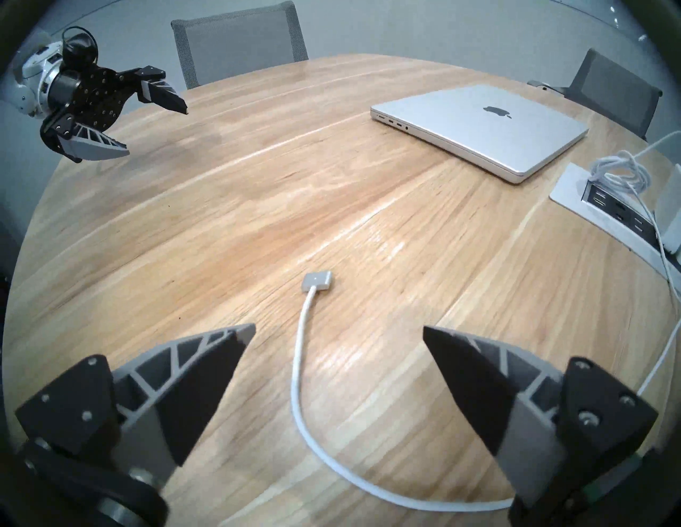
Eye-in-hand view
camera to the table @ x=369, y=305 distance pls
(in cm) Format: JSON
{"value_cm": 15.4}
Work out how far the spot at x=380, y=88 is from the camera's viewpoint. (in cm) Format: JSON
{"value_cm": 47.1}
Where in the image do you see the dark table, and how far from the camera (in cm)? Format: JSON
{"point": null, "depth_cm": null}
